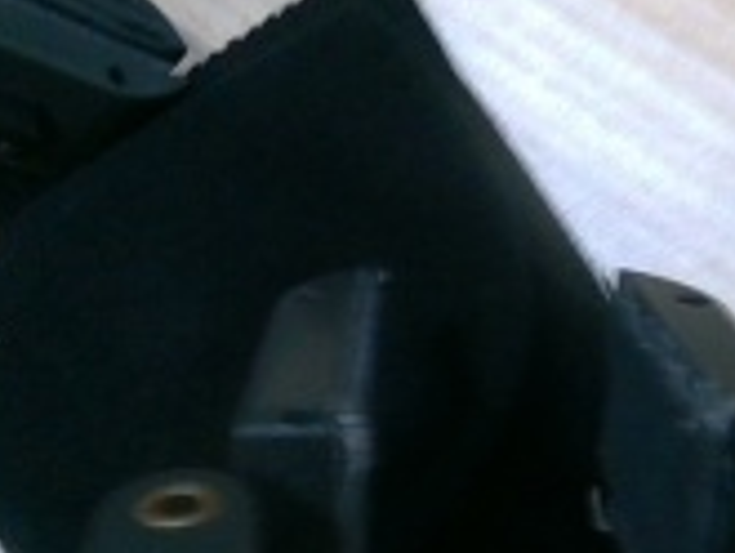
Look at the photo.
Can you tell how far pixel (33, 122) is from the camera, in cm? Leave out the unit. 13.3
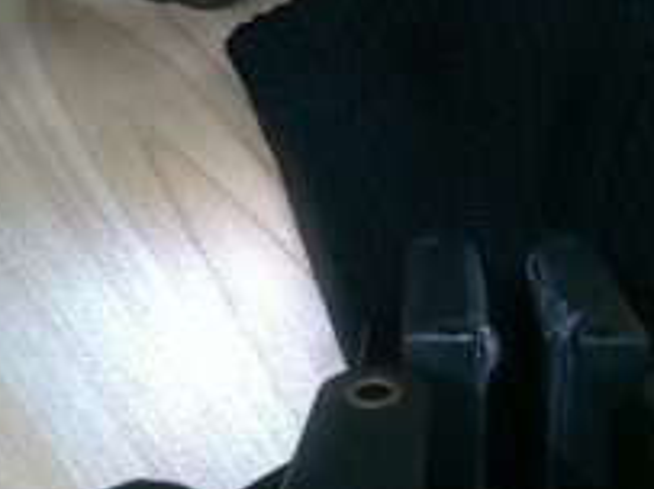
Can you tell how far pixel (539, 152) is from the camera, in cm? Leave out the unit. 9.2
